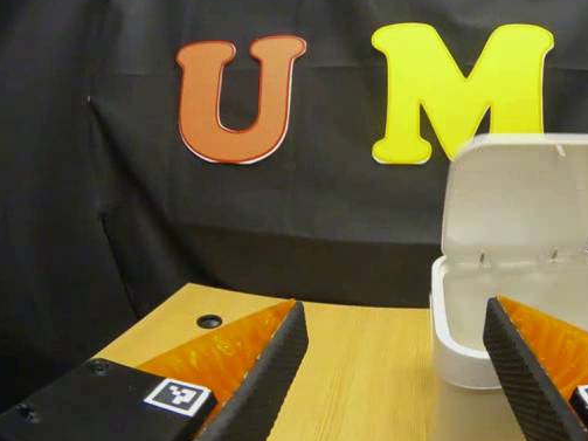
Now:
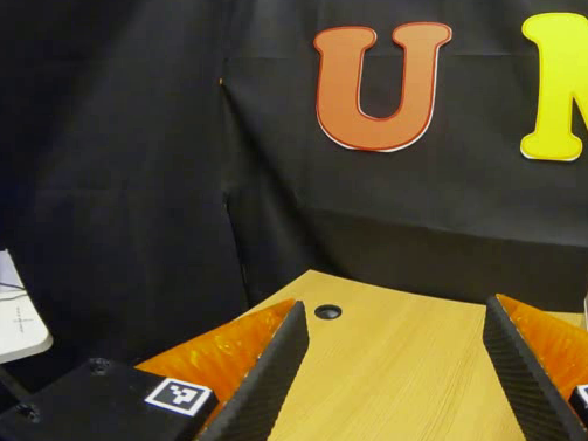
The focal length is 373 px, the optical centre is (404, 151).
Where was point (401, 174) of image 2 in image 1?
[262, 184]
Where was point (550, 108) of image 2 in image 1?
[398, 114]
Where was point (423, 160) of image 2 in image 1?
[281, 170]
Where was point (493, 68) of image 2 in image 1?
[345, 78]
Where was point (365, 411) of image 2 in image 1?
hidden
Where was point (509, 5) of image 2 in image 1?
[361, 17]
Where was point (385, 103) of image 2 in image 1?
[243, 116]
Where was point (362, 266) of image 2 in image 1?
[235, 275]
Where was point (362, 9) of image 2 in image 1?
[225, 24]
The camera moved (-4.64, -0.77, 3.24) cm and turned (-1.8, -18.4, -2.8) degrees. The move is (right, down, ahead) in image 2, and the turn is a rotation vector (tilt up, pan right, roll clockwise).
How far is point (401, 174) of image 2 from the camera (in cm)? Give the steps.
Same point in image 1: (262, 184)
Lens distortion: too large to triangulate
Depth ≈ 69.4 cm
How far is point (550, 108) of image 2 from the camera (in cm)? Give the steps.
Same point in image 1: (398, 114)
Lens distortion: too large to triangulate
Depth ≈ 59.5 cm
